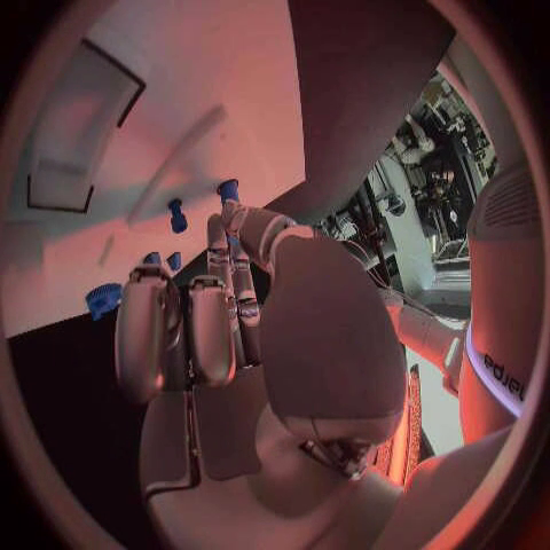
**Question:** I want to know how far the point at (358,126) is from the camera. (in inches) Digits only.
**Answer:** 5.5

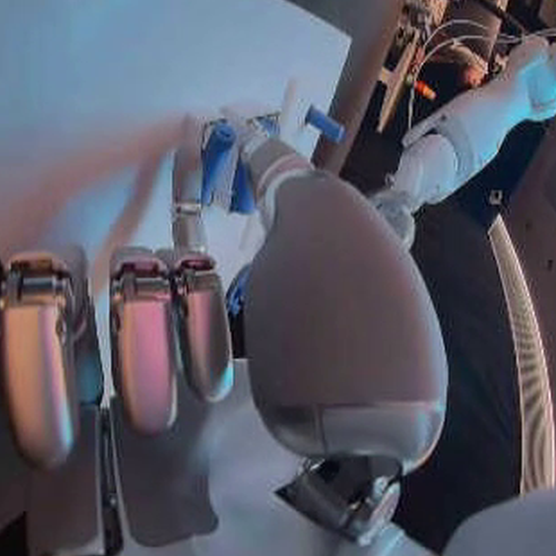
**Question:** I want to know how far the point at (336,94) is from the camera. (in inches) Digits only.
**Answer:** 12.7

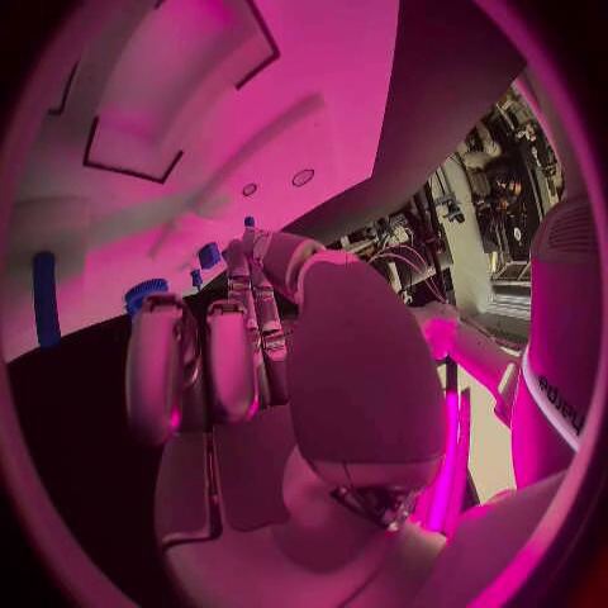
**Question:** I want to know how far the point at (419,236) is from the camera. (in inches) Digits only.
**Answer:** 21.3

